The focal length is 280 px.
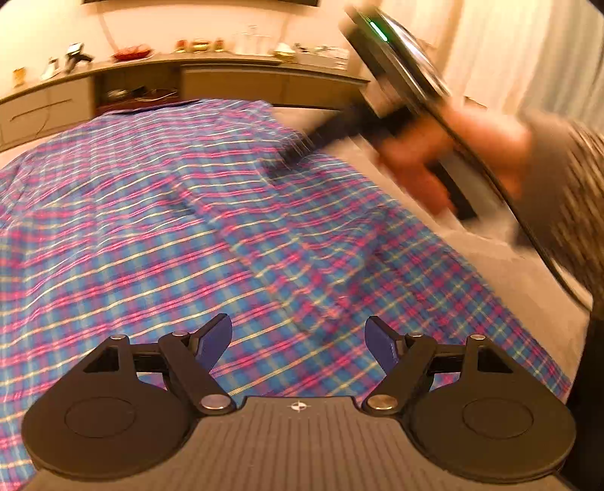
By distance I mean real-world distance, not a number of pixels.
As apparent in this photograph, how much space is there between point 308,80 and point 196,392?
1.784 m

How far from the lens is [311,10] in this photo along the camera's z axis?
136.5 cm

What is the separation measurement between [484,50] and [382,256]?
5.911 feet

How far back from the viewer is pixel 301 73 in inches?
57.09

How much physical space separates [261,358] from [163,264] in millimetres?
112

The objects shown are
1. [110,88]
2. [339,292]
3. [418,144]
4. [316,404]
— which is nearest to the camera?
[316,404]

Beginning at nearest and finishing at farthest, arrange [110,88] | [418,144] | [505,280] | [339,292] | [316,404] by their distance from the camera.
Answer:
[316,404] < [418,144] < [339,292] < [505,280] < [110,88]

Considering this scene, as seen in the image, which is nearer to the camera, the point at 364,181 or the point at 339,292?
the point at 339,292

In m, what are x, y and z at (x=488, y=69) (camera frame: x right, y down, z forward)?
(1.125, -1.102, 1.152)

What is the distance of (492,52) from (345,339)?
189.1 centimetres

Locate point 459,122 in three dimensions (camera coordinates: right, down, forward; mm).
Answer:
(102, -84, 148)

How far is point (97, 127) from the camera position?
378 millimetres

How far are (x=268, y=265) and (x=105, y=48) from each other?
1.782 m

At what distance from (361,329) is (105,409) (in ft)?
0.639

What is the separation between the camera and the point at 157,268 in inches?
8.35

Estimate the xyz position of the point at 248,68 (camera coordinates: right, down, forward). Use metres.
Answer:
(-0.289, -1.020, 1.308)

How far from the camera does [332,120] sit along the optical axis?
0.193m

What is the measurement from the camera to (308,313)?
0.710ft

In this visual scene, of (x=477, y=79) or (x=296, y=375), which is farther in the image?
(x=477, y=79)

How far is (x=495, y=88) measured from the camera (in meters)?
1.174

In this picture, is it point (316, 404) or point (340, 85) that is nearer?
point (316, 404)

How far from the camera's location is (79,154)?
317 mm

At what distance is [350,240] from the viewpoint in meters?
0.283
